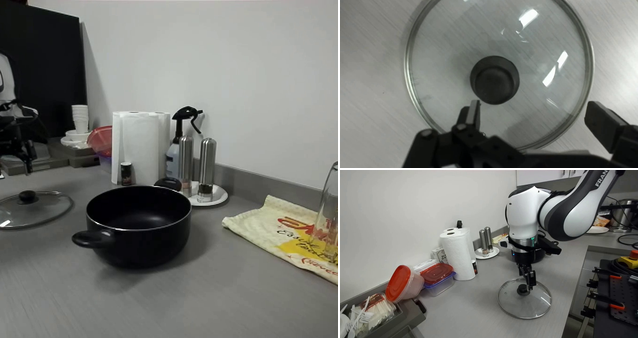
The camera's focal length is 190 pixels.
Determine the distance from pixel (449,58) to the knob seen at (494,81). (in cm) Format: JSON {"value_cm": 8.3}
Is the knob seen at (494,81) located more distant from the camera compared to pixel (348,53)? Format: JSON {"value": false}
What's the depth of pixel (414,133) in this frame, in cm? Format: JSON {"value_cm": 30.7}
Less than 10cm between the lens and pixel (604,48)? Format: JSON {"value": false}
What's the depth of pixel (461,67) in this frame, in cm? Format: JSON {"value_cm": 26.8}
